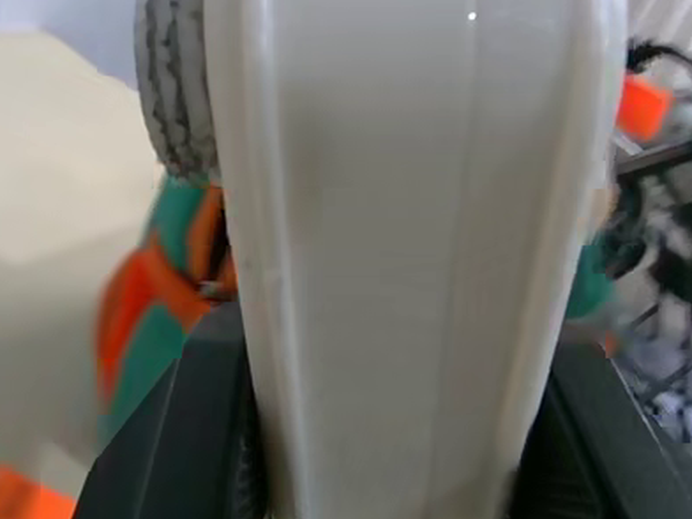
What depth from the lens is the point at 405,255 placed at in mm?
61

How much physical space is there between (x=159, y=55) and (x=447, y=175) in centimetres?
2.9

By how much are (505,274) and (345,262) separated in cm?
1.4

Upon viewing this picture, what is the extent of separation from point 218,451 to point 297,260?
0.018 m

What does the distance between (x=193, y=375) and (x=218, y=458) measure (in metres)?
0.012

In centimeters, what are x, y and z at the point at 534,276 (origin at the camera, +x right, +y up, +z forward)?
(1.6, -0.1, 6.1)

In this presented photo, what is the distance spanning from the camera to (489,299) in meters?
0.062

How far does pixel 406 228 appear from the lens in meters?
0.060

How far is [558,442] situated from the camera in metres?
0.065

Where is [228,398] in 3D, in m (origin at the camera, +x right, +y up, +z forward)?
(-0.011, -0.014, 0.067)

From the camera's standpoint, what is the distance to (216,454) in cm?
6.1

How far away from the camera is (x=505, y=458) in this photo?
7.0 cm

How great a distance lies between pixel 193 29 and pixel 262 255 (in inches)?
0.85

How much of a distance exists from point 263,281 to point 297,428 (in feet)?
0.052

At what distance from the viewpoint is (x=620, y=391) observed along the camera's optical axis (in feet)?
0.227

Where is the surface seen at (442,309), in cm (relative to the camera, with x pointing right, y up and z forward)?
(0.9, -0.5, 6.2)

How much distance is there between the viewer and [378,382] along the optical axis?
6.5cm

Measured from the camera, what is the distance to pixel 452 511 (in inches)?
2.90
